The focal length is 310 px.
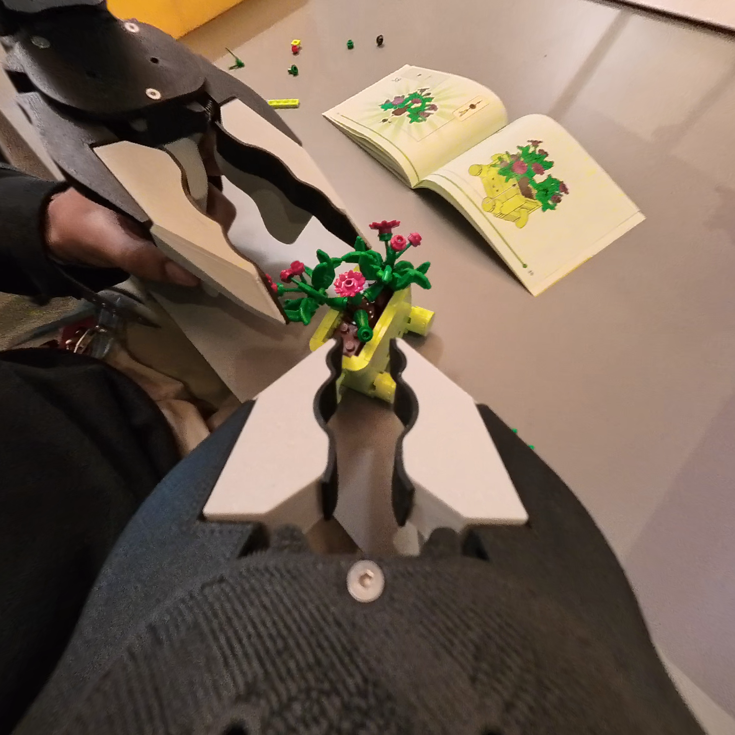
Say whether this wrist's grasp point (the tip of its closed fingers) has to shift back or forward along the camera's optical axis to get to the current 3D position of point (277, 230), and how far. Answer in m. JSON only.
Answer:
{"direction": "forward", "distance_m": 0.054}

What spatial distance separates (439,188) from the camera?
0.730ft

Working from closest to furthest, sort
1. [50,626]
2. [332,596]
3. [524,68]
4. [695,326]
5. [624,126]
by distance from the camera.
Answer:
[332,596] < [50,626] < [695,326] < [624,126] < [524,68]

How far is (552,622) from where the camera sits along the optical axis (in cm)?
4.5

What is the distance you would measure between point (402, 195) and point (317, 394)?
218 millimetres

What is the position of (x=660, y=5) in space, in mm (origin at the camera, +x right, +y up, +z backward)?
(279, 345, -293)

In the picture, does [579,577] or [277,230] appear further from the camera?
[277,230]

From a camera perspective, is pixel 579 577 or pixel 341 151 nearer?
pixel 579 577

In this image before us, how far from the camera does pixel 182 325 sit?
22.8 centimetres

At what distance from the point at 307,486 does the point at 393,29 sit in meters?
0.479

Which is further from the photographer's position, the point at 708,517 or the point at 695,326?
the point at 695,326

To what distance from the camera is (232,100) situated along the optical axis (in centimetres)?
16.2

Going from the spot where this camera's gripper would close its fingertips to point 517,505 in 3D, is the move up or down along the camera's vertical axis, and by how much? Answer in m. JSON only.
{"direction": "down", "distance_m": 0.044}

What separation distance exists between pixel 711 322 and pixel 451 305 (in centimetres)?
15.2

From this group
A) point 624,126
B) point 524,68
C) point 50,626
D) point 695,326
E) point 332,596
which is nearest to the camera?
point 332,596

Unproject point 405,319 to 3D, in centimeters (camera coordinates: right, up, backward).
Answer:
(2.2, 2.9, -18.3)

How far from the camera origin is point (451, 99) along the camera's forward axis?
259 millimetres

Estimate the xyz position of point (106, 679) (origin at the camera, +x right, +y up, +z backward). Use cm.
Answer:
(-3.4, -4.1, -4.0)

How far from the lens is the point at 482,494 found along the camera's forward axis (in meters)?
0.068

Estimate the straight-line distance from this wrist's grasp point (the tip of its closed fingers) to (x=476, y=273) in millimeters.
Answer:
112

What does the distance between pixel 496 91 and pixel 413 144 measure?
0.115 meters

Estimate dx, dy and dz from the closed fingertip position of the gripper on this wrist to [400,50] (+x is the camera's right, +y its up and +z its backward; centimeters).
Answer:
(3.4, 31.6, -16.9)

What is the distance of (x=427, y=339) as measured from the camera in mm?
203

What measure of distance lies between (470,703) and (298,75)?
0.461 meters

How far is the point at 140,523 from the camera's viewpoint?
0.061 m

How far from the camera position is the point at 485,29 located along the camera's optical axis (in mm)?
318

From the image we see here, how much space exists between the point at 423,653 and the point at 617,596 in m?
0.035
